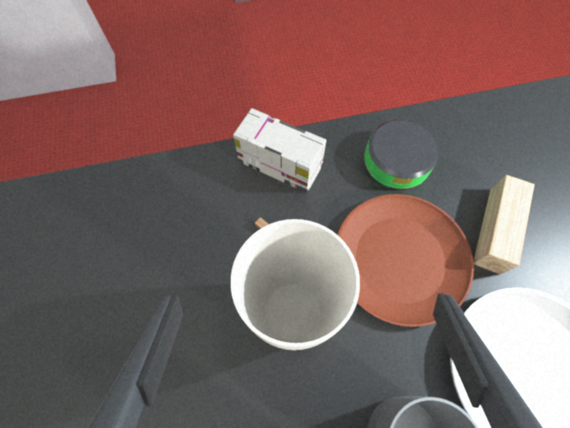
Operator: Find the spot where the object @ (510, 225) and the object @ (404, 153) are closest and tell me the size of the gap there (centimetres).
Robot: 7.7
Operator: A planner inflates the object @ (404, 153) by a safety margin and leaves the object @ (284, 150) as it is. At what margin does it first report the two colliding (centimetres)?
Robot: 5.5
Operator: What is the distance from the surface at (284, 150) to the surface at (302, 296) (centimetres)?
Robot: 16.4
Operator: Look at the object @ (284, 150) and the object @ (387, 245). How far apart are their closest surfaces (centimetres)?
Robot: 5.9
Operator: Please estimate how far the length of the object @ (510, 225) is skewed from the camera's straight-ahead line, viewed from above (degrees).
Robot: 24
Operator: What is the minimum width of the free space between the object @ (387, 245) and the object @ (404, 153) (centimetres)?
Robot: 1.3
